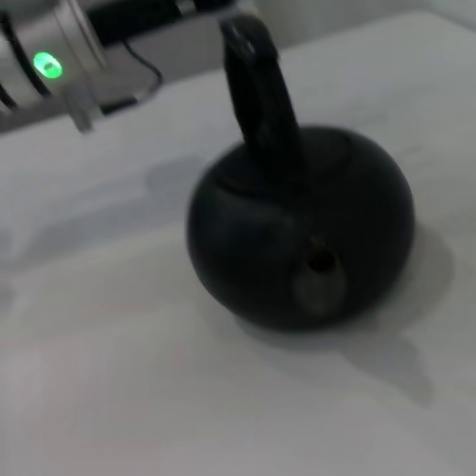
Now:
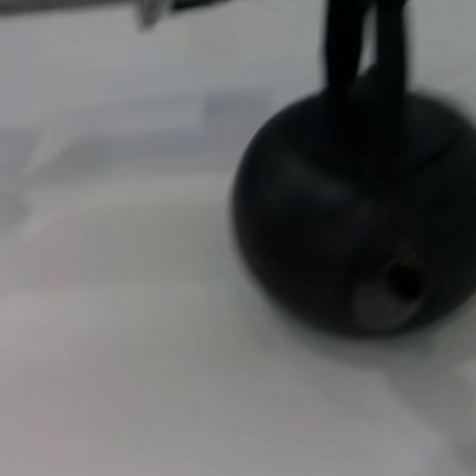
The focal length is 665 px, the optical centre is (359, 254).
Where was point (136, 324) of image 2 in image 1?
[130, 364]
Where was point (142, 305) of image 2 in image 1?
[132, 348]
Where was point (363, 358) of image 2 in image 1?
[322, 346]
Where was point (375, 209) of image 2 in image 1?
[298, 220]
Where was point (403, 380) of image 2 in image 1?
[357, 355]
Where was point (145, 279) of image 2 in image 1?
[131, 327]
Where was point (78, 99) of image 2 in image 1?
[43, 195]
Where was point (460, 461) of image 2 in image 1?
[410, 403]
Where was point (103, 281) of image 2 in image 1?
[95, 337]
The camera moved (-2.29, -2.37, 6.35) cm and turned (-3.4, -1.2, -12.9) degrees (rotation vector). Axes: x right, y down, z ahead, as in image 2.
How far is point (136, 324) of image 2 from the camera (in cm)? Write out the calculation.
Match in image 1: (130, 364)
Lens distortion: small
Corrected for the turn = (130, 364) rotated by (3.4, 1.2, 12.9) degrees = (133, 272)
Shift in y = 272 - 324 = -52 px
Pixels from centre = 272 - 254 = 18 px
Depth = (focal length · move down - pixels from centre · move ahead) / shift = (665 · (-2.37) - 18 · 6.35) / (-52) = (-1576.05 - 114.3) / (-52) = -1690.35 / (-52) = 32.5 cm
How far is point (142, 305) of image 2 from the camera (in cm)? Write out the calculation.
Match in image 1: (132, 348)
Lens distortion: small
Corrected for the turn = (132, 348) rotated by (3.4, 1.2, 12.9) degrees = (138, 257)
Shift in y = 257 - 305 = -48 px
Pixels from centre = 257 - 254 = 3 px
Depth = (focal length · move down - pixels from centre · move ahead) / shift = (665 · (-2.37) - 3 · 6.35) / (-48) = (-1576.05 - 19.05) / (-48) = -1595.1 / (-48) = 33.2 cm
